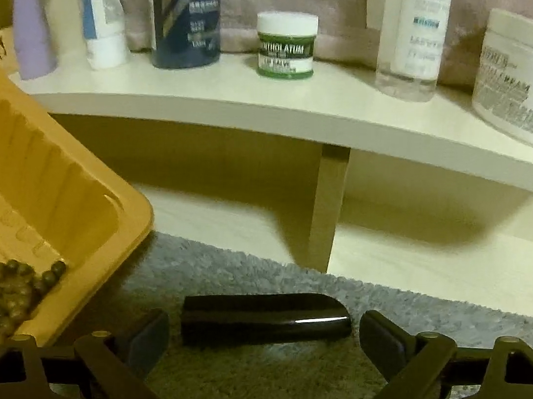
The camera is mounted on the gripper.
If the items were listed from top to bottom as they appear in the image, would the glossy black tube seen at (x=266, y=318) come after the small green jar seen at (x=286, y=44)?
a. yes b. no
a. yes
If this photo were turned upside down, which would then appear lower in it: the small green jar seen at (x=286, y=44) or the glossy black tube seen at (x=266, y=318)?
a. the small green jar b. the glossy black tube
a. the small green jar
Would the white cream tub seen at (x=530, y=81) sit on the right once the photo is rotated through 180 degrees?
a. no b. yes
a. no
